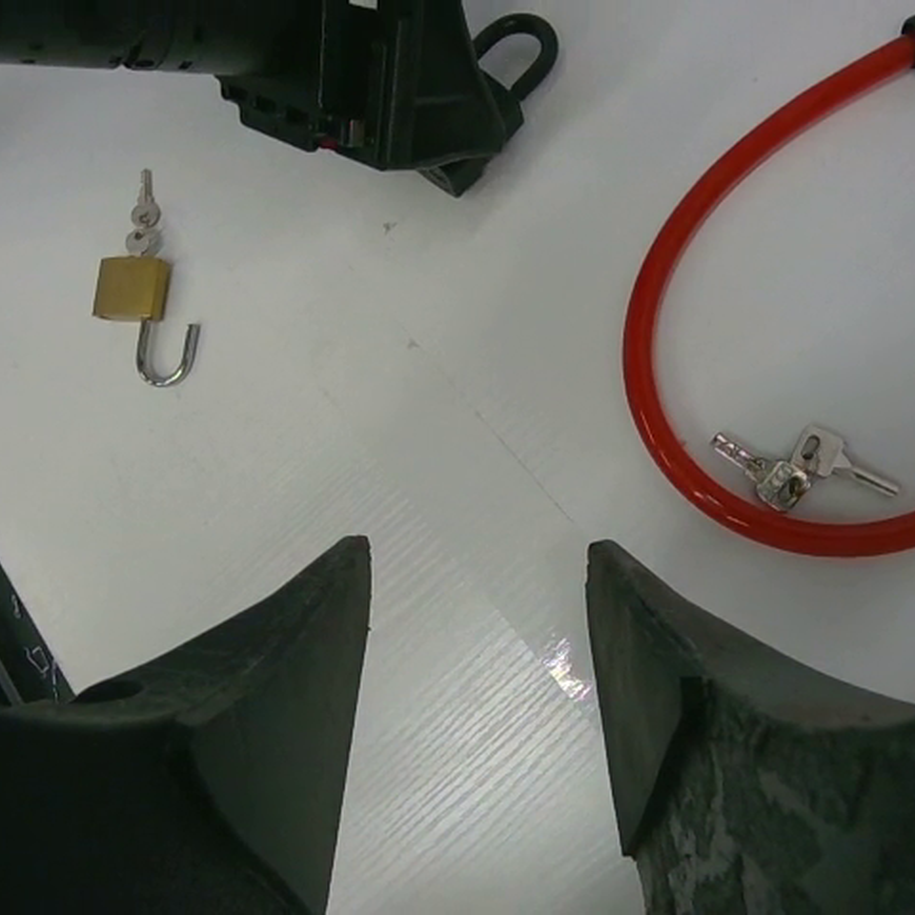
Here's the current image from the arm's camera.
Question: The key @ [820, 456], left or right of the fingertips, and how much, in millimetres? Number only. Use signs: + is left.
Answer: -132

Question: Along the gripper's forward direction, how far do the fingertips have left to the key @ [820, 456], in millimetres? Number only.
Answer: 107

